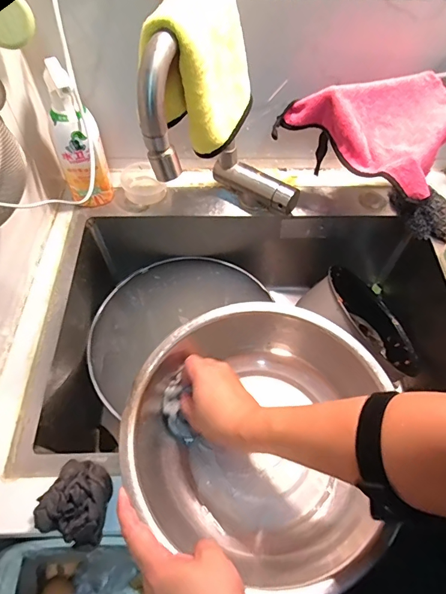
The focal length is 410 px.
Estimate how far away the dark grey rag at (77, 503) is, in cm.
41.7
